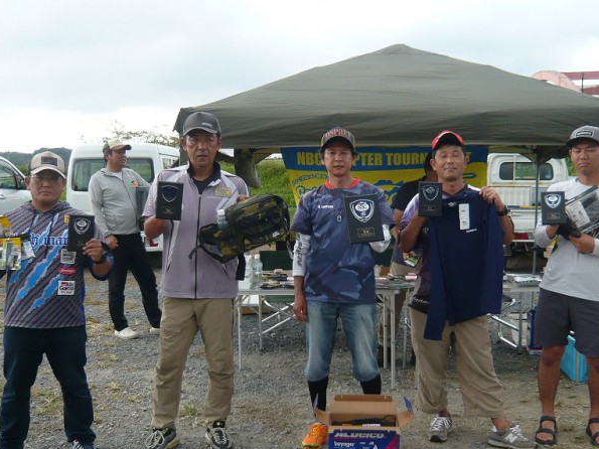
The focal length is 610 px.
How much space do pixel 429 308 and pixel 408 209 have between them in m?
0.57

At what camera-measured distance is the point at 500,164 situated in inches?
434

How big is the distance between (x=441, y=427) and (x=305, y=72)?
135 inches

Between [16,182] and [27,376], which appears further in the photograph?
[16,182]

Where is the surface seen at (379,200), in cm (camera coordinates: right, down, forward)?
(41, -12, 316)

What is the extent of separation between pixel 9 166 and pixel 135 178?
22.1ft

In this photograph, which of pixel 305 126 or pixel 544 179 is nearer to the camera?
pixel 305 126

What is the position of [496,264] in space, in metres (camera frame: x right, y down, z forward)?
(1.07, 0.22, 3.27)

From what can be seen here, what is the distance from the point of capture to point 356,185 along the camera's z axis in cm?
331

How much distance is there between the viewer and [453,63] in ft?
18.8

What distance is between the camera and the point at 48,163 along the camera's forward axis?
3.17 meters

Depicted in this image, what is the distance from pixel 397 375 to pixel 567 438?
5.12 ft

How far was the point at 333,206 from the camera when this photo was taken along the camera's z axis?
10.7 ft

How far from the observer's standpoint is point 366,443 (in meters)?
3.08

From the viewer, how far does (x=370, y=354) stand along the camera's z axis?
333cm

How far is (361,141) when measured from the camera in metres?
4.51

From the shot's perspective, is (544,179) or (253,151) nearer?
(253,151)

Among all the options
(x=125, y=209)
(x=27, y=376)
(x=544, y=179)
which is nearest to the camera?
(x=27, y=376)

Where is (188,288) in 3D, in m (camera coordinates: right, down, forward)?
(-0.59, 0.34, 3.31)

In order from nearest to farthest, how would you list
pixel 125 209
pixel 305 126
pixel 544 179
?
1. pixel 305 126
2. pixel 125 209
3. pixel 544 179

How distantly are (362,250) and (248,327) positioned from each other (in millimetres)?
3542

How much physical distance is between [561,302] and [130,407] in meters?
2.89

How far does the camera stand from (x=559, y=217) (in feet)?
10.6
